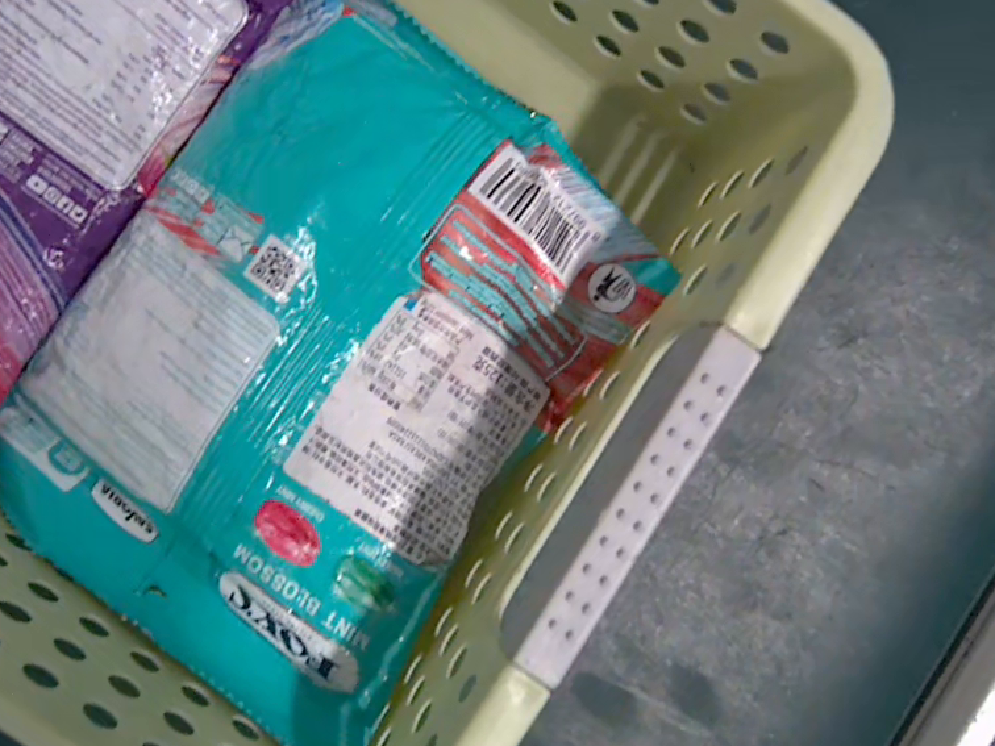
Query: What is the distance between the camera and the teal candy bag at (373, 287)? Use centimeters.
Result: Approx. 22.3 cm.
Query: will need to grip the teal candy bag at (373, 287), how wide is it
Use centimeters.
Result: Approx. 11.3 cm.
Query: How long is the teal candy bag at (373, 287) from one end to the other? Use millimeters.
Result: Approx. 158 mm.
